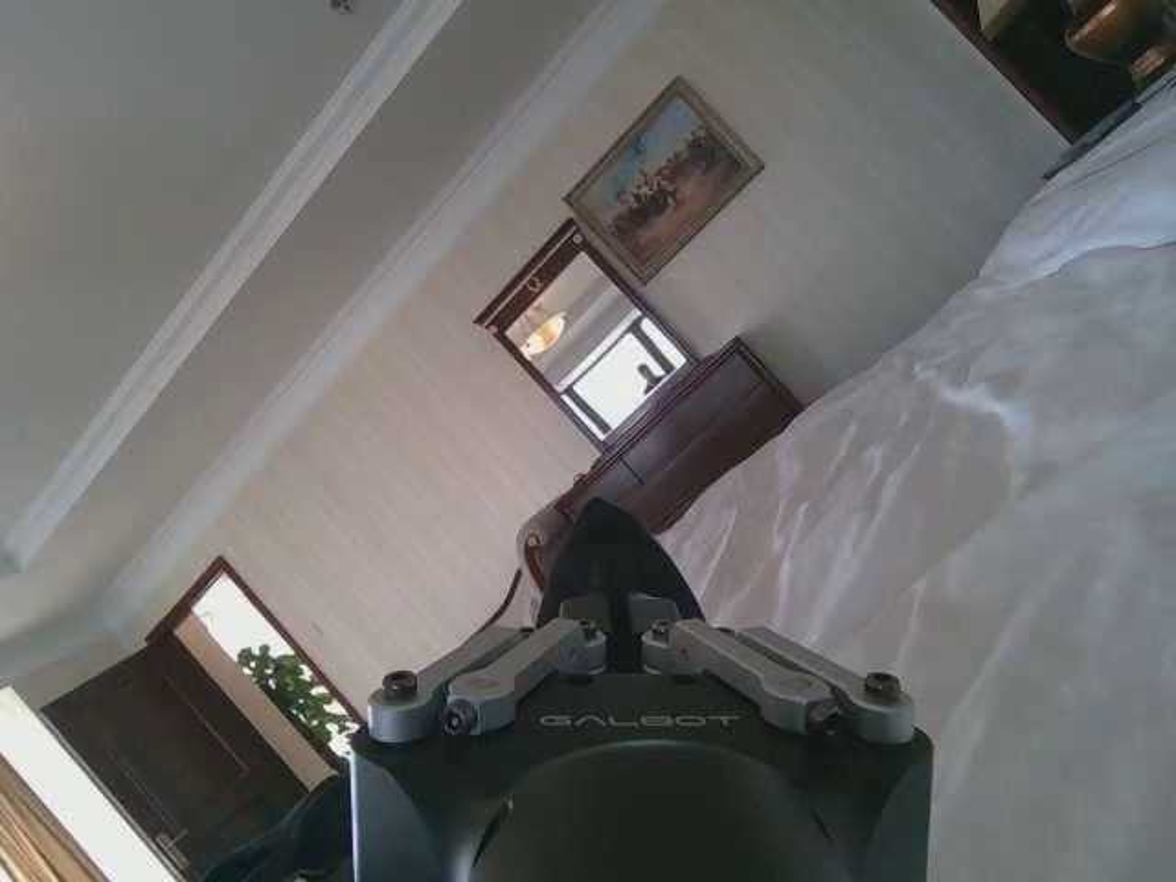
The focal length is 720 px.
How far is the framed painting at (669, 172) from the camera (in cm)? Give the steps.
Real span ≈ 77.4 cm
Edge pixels: (601, 241), (720, 121)
Apparent span = √((720 − 601)² + (241 − 121)²) = 169 px
Depth = focal length × real span / apparent span = 720 × 77.4 / 169 = 329.8 cm
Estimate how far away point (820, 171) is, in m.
3.264
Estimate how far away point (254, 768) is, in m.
4.322
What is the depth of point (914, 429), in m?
0.890
